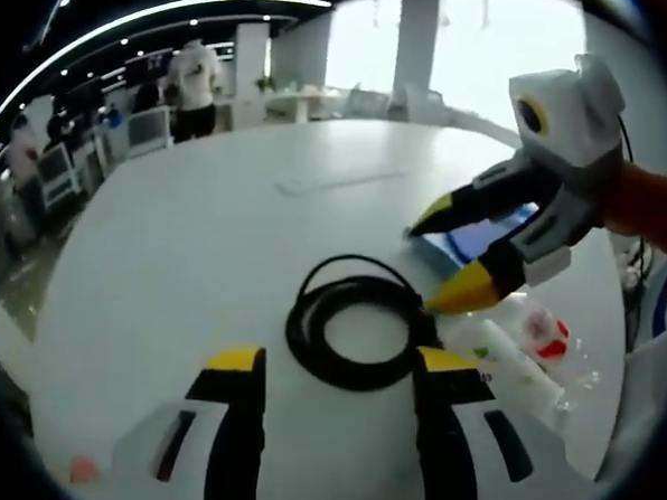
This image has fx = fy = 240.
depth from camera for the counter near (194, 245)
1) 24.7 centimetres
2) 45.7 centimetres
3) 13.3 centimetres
1) 24.7 centimetres
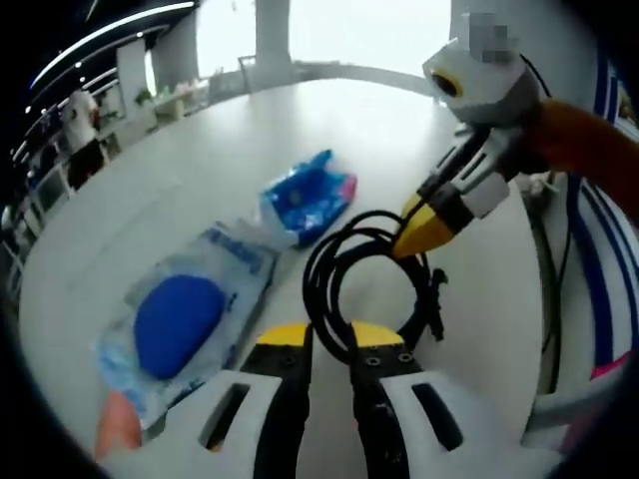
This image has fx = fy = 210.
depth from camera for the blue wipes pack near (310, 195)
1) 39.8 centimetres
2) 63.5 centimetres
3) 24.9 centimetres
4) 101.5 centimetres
3) 24.9 centimetres
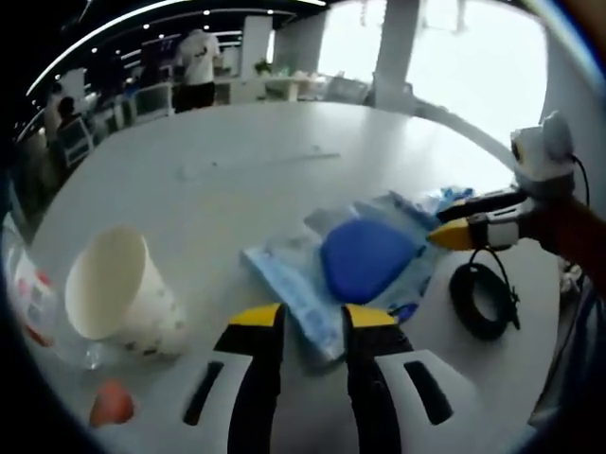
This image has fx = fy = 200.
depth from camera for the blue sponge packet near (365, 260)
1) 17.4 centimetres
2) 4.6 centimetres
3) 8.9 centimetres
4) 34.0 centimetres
1) 17.4 centimetres
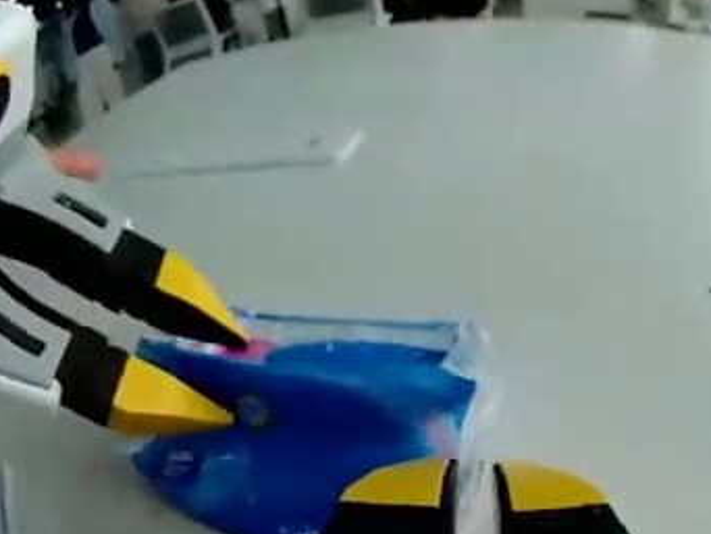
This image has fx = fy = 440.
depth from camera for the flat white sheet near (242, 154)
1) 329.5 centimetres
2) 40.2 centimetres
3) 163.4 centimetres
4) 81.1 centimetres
2) 40.2 centimetres
